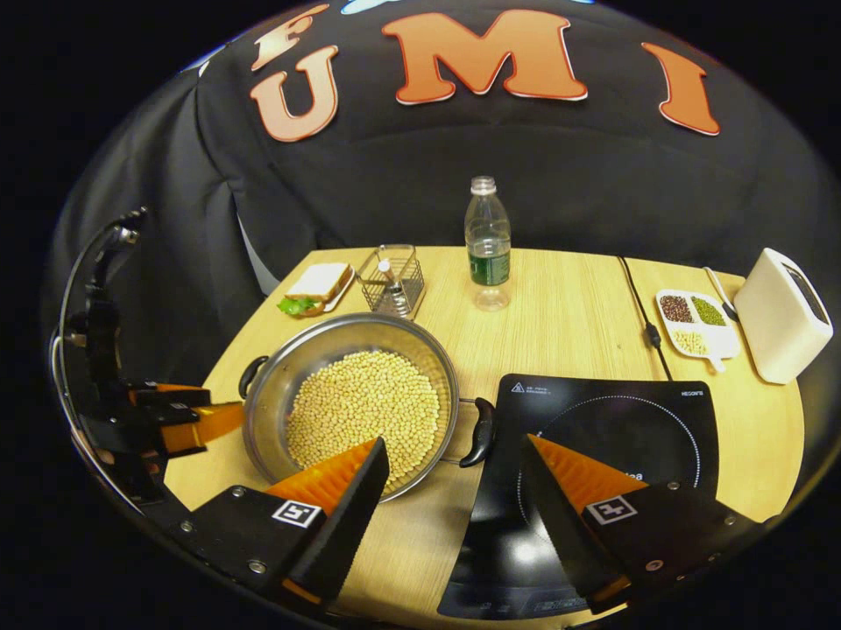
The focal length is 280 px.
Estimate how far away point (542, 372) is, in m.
0.348
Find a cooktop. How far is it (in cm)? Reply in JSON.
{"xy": [607, 437], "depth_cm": 24.5}
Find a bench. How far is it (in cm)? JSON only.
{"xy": [563, 324], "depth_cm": 40.3}
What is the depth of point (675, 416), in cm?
22.6
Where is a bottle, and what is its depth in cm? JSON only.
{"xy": [488, 243], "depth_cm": 35.2}
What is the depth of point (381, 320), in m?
0.341
